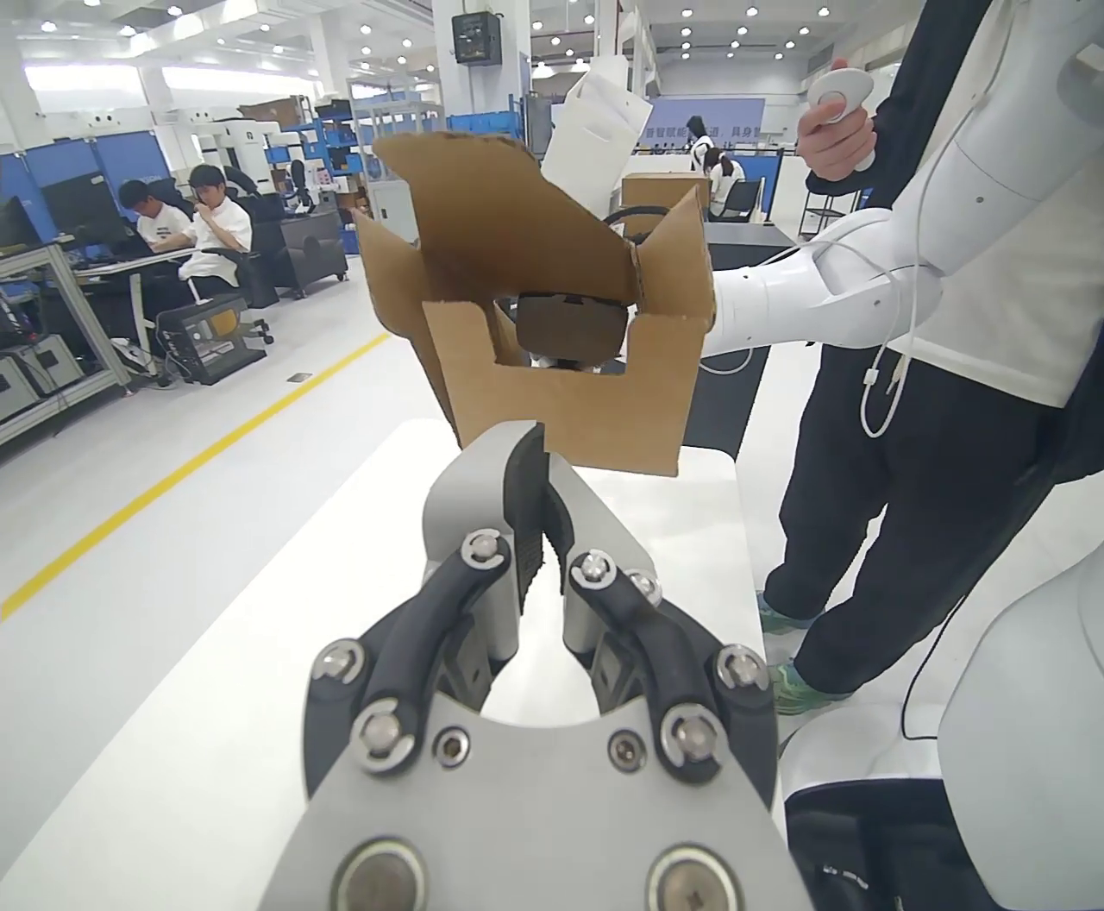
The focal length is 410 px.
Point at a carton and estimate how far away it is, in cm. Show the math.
Pixel: (496, 229)
Edge pixels: (366, 272), (707, 328)
Size in the image = sqrt((707 - 366)^2 + (328 - 272)^2) = 346 px
Real size ≈ 10.8 cm
Depth = focal length * real size / size in the image = 410 * 10.8 / 346 = 12.8 cm
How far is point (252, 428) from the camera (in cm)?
203.9
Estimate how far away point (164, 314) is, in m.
2.24
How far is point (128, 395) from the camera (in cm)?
237.1
